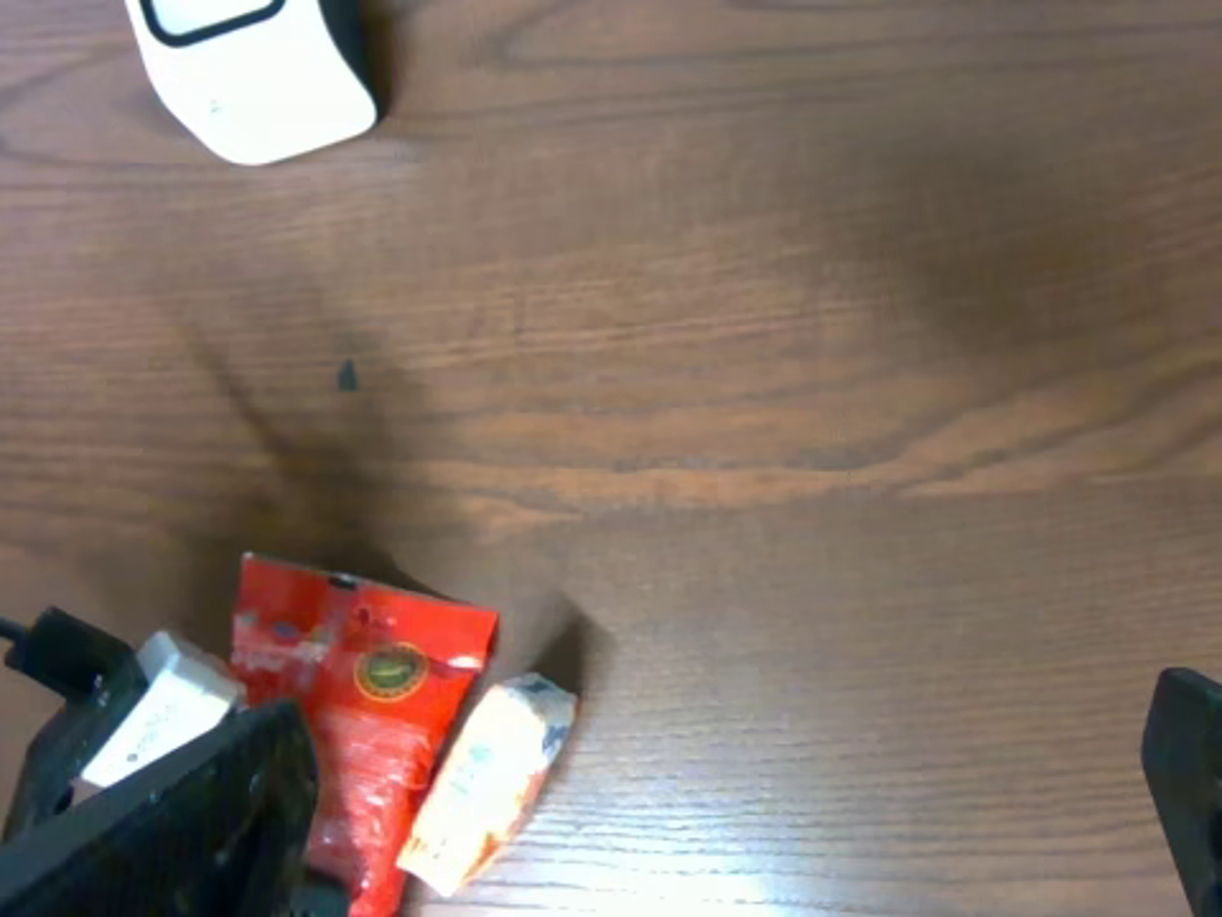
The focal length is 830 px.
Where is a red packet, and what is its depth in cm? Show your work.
Position in the image: (357, 648)
Opposite edges: (306, 860), (371, 585)
Apparent size = sqrt((371 - 306)^2 + (860 - 585)^2) = 283 px
True size ≈ 11.0 cm
Depth = focal length * true size / apparent size = 830 * 11.0 / 283 = 32.3 cm
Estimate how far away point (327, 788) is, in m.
0.33
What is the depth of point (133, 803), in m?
0.07
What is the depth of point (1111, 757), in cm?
31.7
